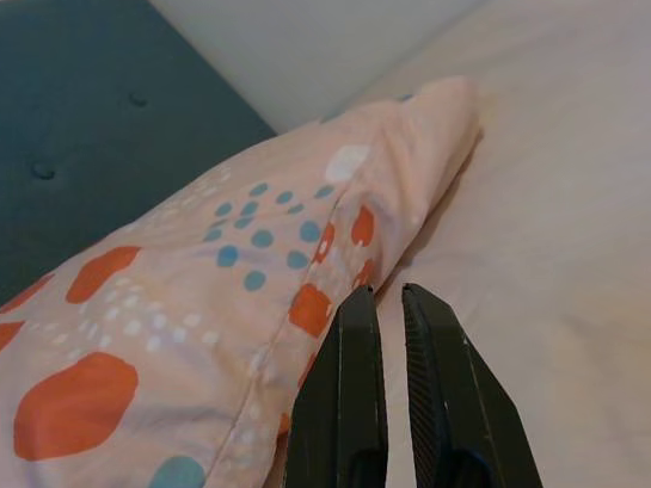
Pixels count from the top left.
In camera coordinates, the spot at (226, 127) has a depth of 91.7 cm.
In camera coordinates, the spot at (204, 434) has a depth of 23.6 cm.
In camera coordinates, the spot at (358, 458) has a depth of 6.7 cm.
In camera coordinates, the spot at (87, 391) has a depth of 24.2 cm.
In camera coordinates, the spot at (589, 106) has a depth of 33.0 cm.
